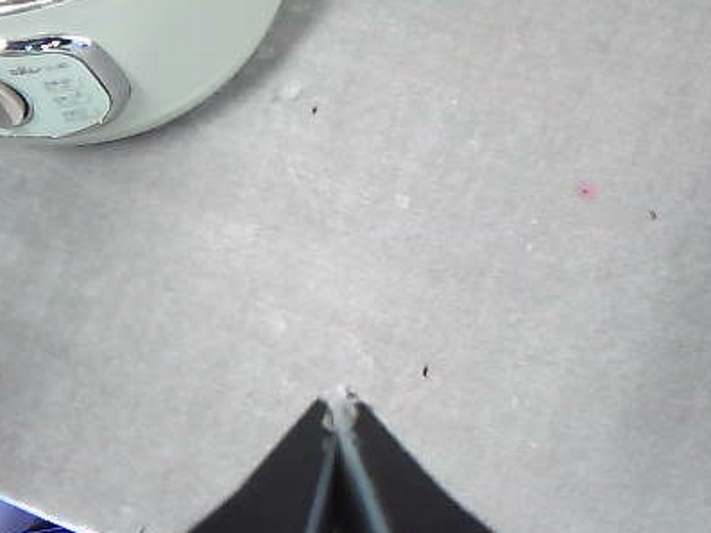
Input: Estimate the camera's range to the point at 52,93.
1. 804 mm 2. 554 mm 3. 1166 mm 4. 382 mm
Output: 4.
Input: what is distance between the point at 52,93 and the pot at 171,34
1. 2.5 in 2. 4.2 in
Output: 1.
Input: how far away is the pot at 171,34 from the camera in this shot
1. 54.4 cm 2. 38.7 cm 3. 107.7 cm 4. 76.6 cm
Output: 2.
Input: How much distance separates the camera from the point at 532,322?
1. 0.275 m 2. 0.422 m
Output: 2.
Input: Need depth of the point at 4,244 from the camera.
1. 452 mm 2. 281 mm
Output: 1.
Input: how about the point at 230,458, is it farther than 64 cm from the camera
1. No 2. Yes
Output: 1.
